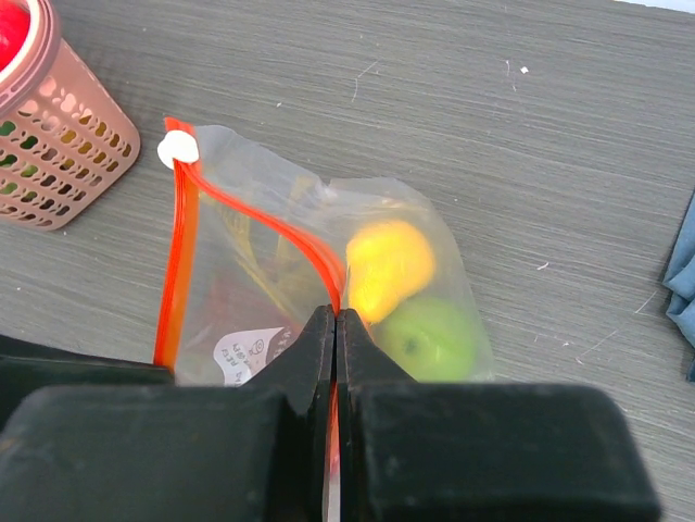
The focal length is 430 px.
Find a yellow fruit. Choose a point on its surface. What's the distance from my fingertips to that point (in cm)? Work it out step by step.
Where the fingertips would meet: at (335, 317), depth ≈ 14.9 cm
Yellow fruit: at (392, 263), depth ≈ 40.6 cm
Ahead = object depth − fingertip depth = 40.6 − 14.9 = 25.7 cm
Right of the fingertips ≈ 5.0 cm
Down from the fingertips ≈ -2.0 cm
Distance = √(ahead² + right² + down²) = √(25.7² + 5.0² + (-2.0)²) = 26.3 cm
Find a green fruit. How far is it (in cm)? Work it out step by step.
Position in the image: (428, 334)
Edge pixels: (400, 307), (468, 375)
Apparent span = √((468 − 400)² + (375 − 307)²) = 96 px
True span ≈ 8.6 cm
Distance = focal length × true span / apparent span = 430 × 8.6 / 96 = 38.5 cm
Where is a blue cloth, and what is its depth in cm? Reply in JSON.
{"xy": [679, 280], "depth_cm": 35.9}
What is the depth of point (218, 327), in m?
0.404
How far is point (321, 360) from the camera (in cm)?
9.6
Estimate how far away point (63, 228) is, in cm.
45.3
